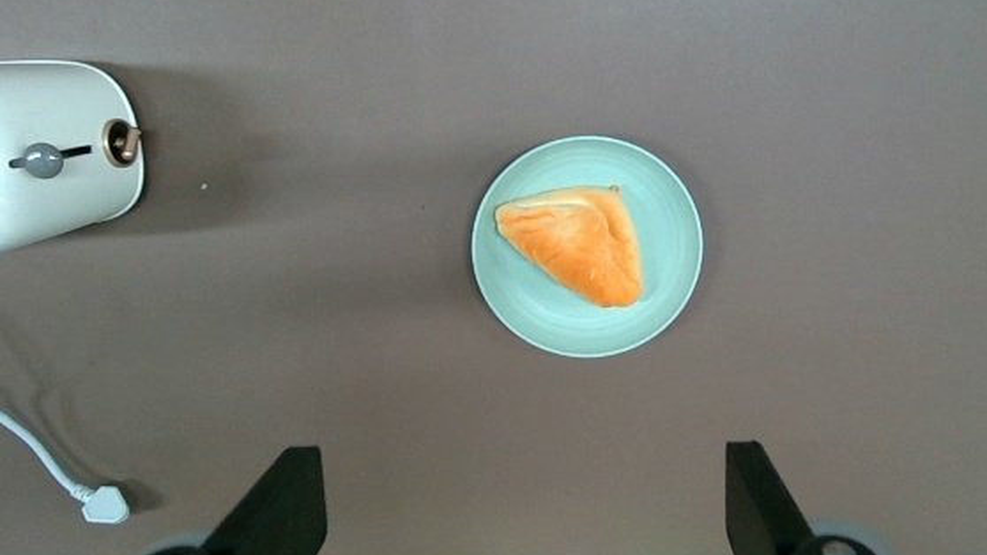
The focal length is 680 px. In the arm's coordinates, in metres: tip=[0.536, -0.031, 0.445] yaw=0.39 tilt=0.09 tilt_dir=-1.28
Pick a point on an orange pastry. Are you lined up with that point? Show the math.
Orange pastry: pixel (575, 234)
Where the gripper would land: (569, 154)
Error right in the picture ≈ 0.005 m
Error up in the picture ≈ -0.062 m
Picture right, in the arm's axes = (cos(yaw), sin(yaw)) = (cos(0.39), sin(0.39)) = (0.925, 0.380)
Picture up, in the arm's axes = (-sin(yaw), cos(yaw)) = (-0.380, 0.925)
Move = error right × picture right + error up × picture up = 0.005 × (0.925, 0.380) + (-0.062) × (-0.380, 0.925) = (0.028, -0.055) m
Goal = tip + move = (0.536, -0.031) + (0.028, -0.055) = (0.564, -0.086) m
Length of the move = √(0.028² + (-0.055)²) = 0.062 m
Lined up (within 0.02 m)? 0.062 ≥ 0.02, so no
